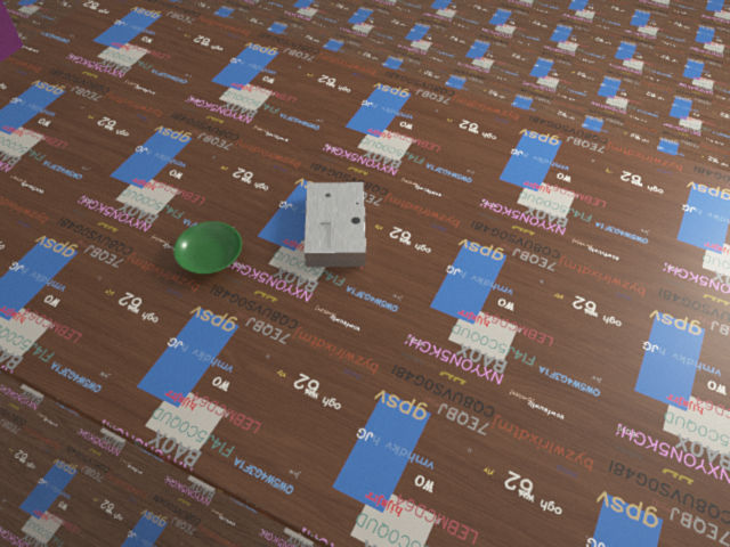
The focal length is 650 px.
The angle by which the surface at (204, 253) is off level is 0°.
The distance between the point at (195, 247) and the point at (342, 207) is 25 cm.
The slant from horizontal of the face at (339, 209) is 0°.
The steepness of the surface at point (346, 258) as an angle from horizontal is 89°.
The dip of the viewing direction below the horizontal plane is 53°.
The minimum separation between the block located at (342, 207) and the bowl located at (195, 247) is 10 cm.
